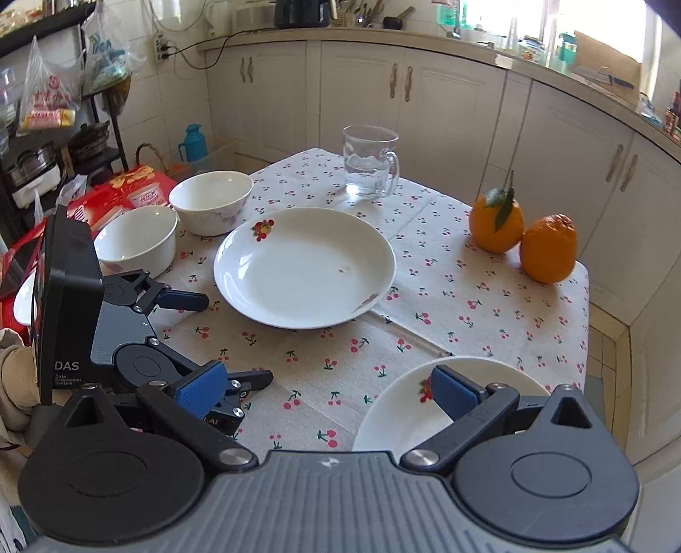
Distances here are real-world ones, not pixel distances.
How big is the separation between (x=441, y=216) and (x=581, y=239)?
33.38 inches

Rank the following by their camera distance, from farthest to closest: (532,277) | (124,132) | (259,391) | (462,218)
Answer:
(124,132) > (462,218) > (532,277) > (259,391)

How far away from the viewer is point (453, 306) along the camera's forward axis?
1.039ft

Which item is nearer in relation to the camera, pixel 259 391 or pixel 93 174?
pixel 259 391

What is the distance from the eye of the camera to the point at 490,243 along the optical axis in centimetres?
36.5

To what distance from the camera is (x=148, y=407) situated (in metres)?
0.07

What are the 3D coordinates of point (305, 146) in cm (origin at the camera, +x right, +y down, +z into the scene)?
(-11.9, -70.2, 141.6)

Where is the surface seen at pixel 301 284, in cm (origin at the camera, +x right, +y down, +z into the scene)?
(-2.9, -0.8, 32.9)

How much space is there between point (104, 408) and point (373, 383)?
21.8 cm

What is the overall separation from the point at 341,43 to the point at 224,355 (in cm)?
126.1

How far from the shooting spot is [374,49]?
92.0cm

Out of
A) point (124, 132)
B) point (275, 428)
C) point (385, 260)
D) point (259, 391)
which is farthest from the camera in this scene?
point (124, 132)

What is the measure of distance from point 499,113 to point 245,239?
97.0 centimetres

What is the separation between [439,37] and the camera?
0.74 metres

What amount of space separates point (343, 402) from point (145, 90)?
1.83 metres

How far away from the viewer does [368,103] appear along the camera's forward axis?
1.09 meters

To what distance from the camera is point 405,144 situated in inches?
43.90

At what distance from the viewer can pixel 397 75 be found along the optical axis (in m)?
0.95

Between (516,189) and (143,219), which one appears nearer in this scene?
(143,219)

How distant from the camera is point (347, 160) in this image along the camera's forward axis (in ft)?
1.42

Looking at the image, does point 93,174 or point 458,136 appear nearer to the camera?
point 458,136

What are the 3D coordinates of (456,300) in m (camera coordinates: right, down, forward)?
(0.136, 0.009, 0.323)

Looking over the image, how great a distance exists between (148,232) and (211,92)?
1691 millimetres
